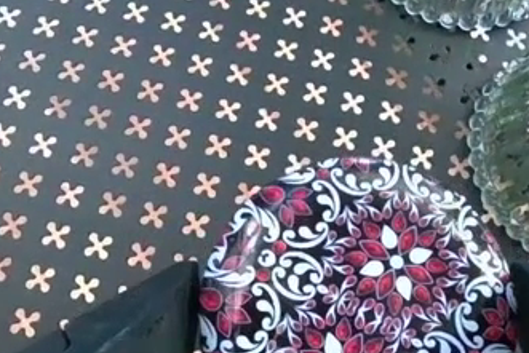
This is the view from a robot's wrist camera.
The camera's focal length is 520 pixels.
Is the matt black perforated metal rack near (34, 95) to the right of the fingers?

nope

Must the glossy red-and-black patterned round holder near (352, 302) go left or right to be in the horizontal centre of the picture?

left

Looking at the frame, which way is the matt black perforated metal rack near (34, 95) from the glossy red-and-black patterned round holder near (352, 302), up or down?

up

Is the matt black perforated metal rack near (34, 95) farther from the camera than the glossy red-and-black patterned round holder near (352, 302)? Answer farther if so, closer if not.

farther

